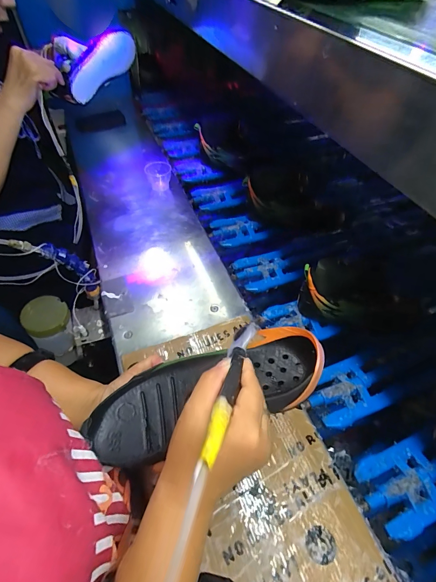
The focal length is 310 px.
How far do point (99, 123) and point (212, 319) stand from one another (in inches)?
33.81

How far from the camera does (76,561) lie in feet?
0.637

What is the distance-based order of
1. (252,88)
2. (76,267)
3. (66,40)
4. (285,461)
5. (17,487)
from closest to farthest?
(17,487)
(285,461)
(76,267)
(66,40)
(252,88)

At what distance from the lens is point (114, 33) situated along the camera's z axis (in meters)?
0.694

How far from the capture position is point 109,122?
1.046 m

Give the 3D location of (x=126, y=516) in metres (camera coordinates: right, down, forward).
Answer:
(-0.083, 0.204, 0.283)

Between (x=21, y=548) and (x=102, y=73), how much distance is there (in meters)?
0.849

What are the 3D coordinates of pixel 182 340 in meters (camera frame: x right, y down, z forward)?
(-0.058, 0.081, 0.515)

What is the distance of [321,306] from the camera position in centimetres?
55.3

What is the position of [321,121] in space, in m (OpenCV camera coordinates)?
(0.308, -0.505, 0.932)

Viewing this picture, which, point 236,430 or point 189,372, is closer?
point 236,430

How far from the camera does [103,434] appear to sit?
314 mm

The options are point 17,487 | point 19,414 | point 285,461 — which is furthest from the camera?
point 285,461

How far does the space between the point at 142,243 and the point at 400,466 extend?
0.602m

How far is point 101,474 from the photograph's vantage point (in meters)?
0.267

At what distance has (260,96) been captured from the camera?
991 millimetres

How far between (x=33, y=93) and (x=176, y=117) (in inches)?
25.24

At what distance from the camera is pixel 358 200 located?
0.837 metres

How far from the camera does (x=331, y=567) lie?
0.340m

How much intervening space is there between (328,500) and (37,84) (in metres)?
0.786

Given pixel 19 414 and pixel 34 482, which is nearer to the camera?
pixel 34 482

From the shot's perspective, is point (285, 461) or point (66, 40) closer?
point (285, 461)

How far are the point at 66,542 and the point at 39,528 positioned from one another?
0.88 inches
